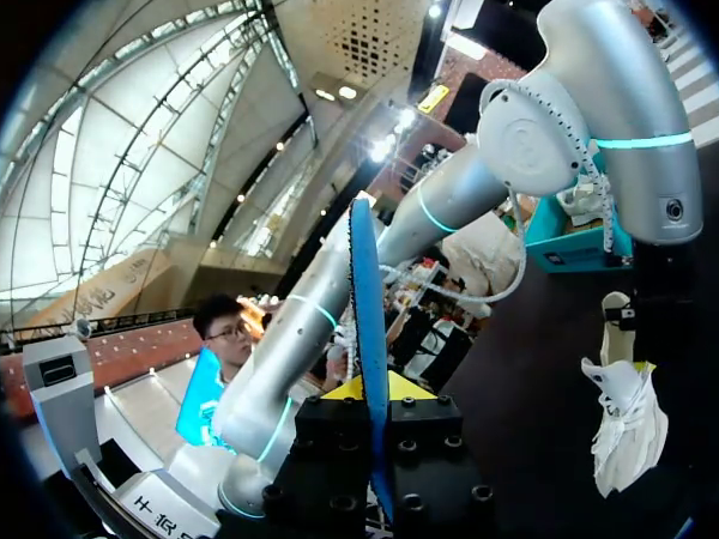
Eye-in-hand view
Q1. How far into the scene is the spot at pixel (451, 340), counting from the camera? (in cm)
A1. 138.1 cm

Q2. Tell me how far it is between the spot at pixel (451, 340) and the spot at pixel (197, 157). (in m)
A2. 5.041 m

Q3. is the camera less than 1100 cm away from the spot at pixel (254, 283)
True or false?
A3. true

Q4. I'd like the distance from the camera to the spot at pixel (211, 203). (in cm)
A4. 477.0 cm

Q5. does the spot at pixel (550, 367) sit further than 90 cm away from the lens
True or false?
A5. false

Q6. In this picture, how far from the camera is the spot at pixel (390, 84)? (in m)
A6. 5.463 m

